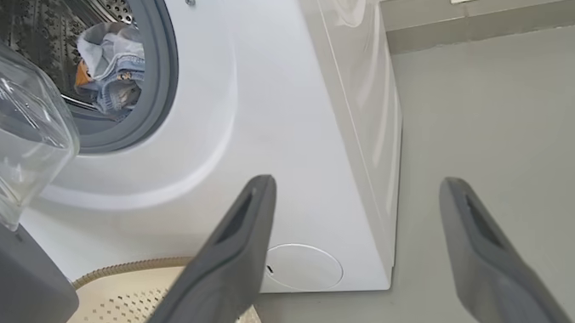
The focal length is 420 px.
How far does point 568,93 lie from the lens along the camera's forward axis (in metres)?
0.675

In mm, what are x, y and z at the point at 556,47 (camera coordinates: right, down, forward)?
(580, -244, 797)

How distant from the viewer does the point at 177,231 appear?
530 mm

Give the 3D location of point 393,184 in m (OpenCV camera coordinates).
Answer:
(0.156, 0.035, 0.593)

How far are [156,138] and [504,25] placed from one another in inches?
31.96

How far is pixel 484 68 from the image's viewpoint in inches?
32.46

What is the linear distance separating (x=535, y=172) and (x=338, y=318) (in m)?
0.352

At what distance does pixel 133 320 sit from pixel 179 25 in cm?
42.1

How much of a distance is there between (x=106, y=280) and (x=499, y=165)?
579 millimetres

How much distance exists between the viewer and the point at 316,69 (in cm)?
33.8

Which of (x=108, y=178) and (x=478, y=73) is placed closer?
(x=108, y=178)

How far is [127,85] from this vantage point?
472mm

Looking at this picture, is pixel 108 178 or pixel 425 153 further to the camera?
pixel 425 153

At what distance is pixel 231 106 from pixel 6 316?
227mm

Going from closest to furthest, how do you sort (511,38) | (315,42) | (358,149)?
1. (315,42)
2. (358,149)
3. (511,38)

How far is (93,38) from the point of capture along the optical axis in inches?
19.04

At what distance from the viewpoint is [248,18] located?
12.85 inches

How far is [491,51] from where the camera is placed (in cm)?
86.2

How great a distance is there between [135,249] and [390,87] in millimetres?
441

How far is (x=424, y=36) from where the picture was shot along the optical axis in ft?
3.064

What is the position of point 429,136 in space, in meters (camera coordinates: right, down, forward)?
(0.259, -0.044, 0.723)

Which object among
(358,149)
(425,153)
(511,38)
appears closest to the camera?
(358,149)

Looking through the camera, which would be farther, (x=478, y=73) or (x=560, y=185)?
(x=478, y=73)
